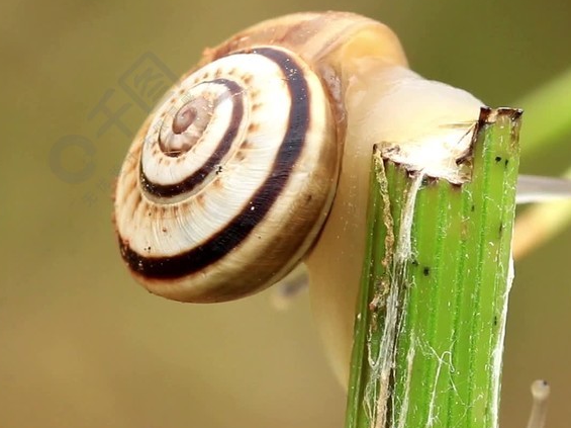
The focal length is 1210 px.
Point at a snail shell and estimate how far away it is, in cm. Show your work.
Pixel: (276, 162)
Edge pixels: (143, 283), (400, 47)
Apparent size = sqrt((400 - 143)^2 + (283 - 47)^2) = 349 px
Real size: about 1.5 cm
Distance from the camera = focal length * real size / apparent size = 1210 * 1.5 / 349 = 5.2 cm
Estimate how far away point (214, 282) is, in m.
0.052
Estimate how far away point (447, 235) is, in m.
0.041
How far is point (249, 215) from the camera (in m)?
0.050
